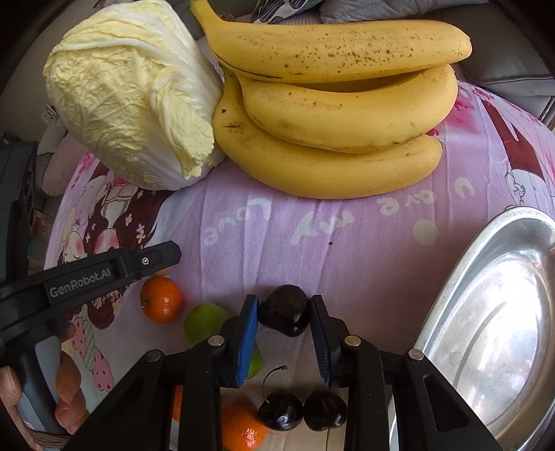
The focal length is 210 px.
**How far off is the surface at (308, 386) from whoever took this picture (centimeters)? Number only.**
11.3

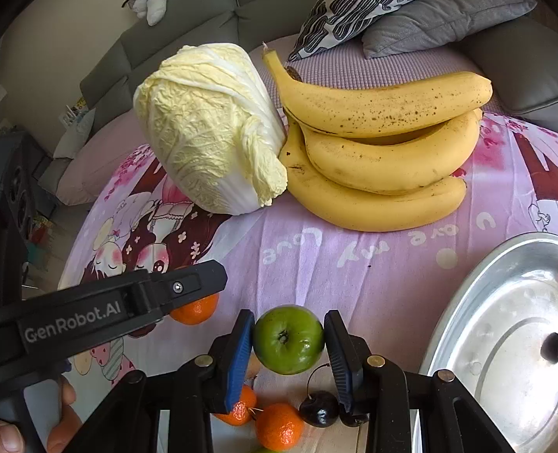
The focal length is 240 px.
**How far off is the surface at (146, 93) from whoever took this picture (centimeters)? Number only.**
11.3

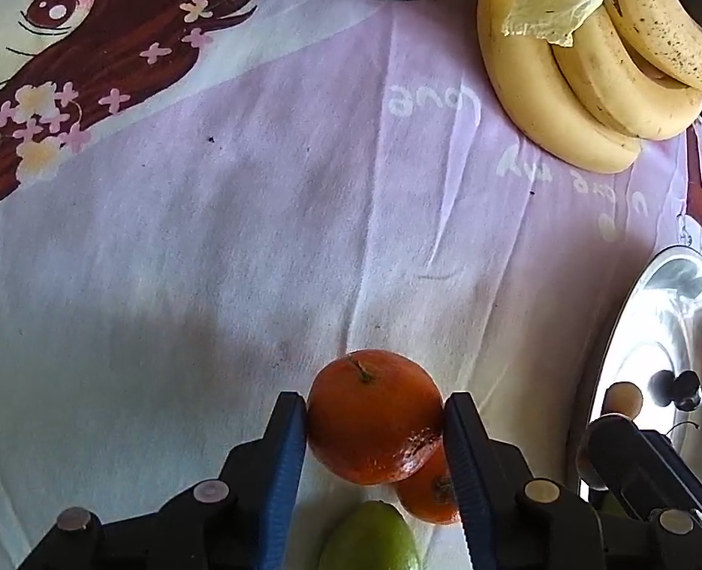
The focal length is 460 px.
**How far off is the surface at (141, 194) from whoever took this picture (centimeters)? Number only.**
14.0

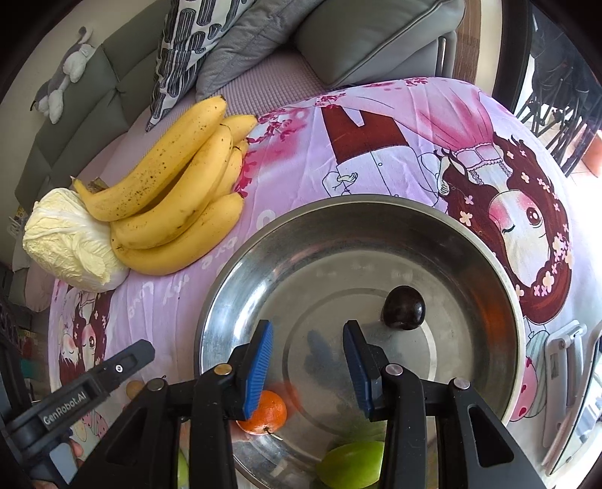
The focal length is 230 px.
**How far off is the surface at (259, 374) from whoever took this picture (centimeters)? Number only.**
8.5

